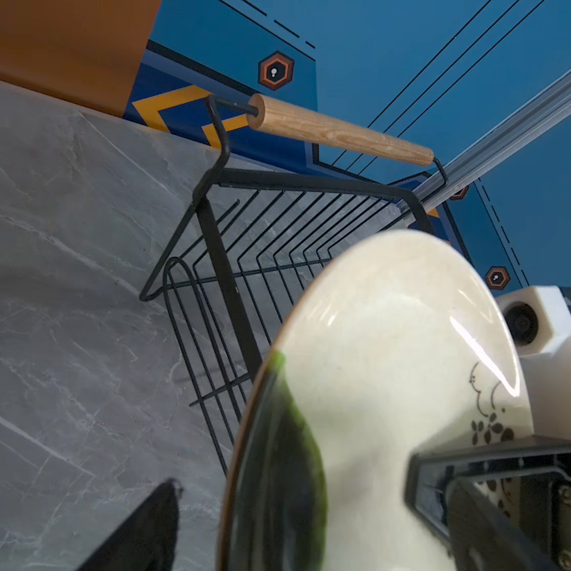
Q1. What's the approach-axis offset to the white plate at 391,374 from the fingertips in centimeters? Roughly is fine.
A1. Around 4 cm to go.

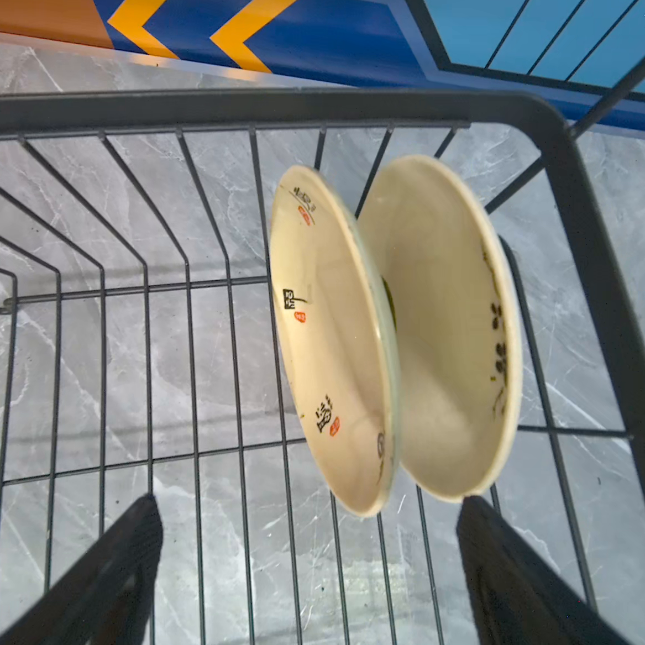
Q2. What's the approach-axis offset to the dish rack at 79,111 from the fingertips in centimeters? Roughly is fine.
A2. Around 7 cm to go.

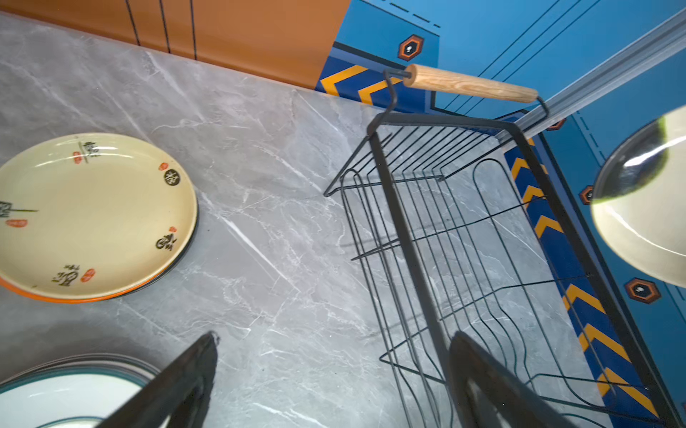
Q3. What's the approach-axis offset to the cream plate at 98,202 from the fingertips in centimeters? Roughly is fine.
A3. Around 16 cm to go.

